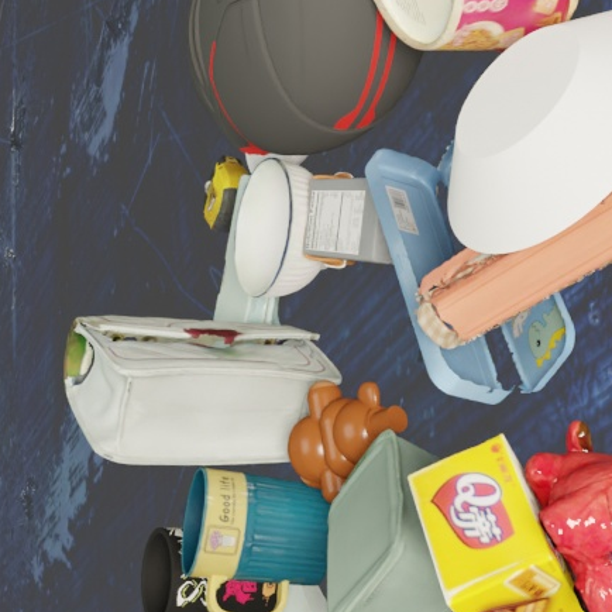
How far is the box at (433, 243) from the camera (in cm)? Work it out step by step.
Opposite edges: (448, 147), (527, 394)
Actual span: about 16.9 cm
Apparent span = sqrt((527 - 448)^2 + (394 - 147)^2) = 259 px
Focal length: about 1290 px
Distance from the camera = focal length * actual span / apparent span = 1290 * 16.9 / 259 = 84.2 cm
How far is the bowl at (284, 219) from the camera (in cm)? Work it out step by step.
Opposite edges: (266, 158), (286, 295)
Actual span: about 11.8 cm
Apparent span = sqrt((286 - 266)^2 + (295 - 158)^2) = 138 px
Distance from the camera = focal length * actual span / apparent span = 1290 * 11.8 / 138 = 110.3 cm
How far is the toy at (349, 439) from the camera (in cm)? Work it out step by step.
Opposite edges: (293, 469), (378, 387)
Actual span: about 8.9 cm
Apparent span = sqrt((378 - 293)^2 + (469 - 387)^2) = 118 px
Distance from the camera = focal length * actual span / apparent span = 1290 * 8.9 / 118 = 97.3 cm
